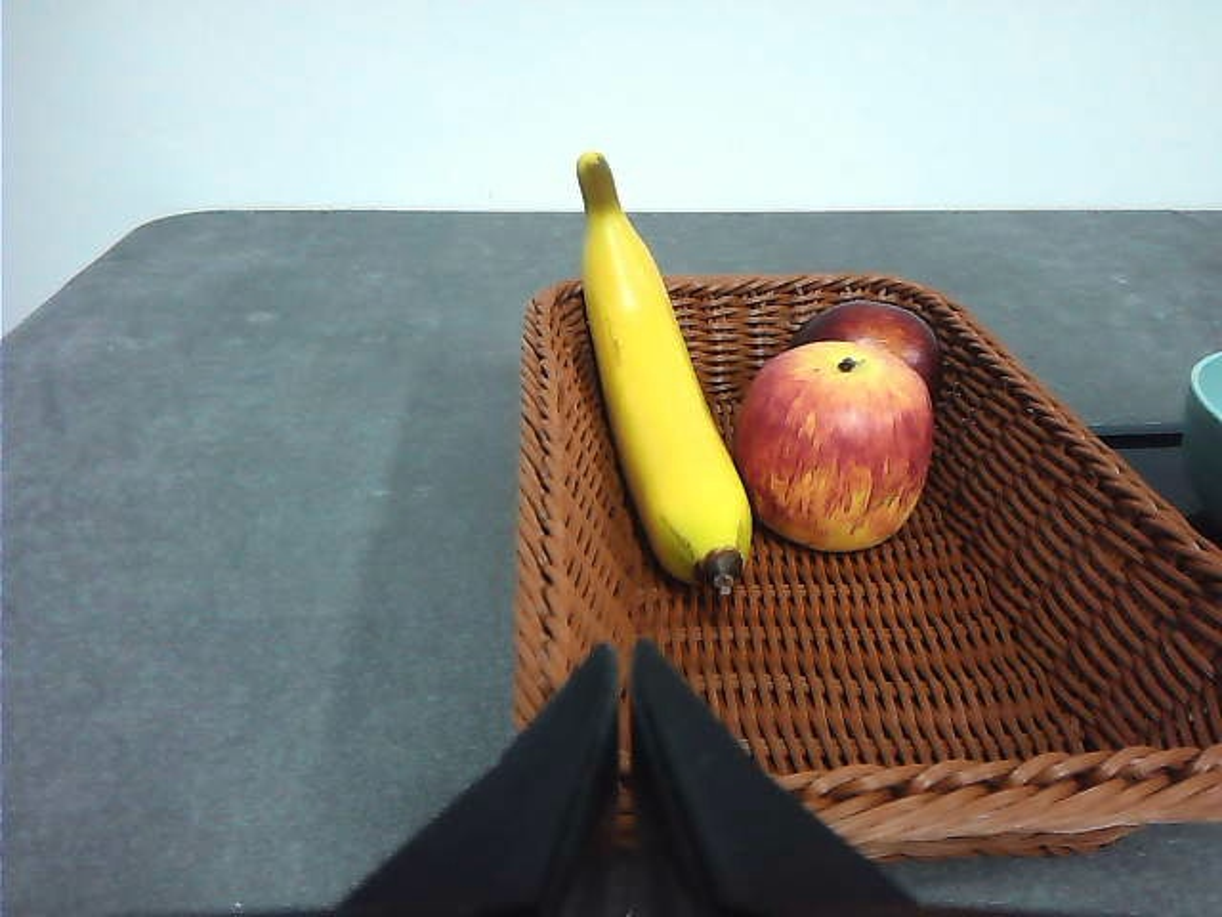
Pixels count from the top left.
Could a parallel gripper set to 3 cm close around the red-yellow apple? (yes/no) no
Quick one: the wicker basket or the darker red fruit, which is farther out from the camera? darker red fruit
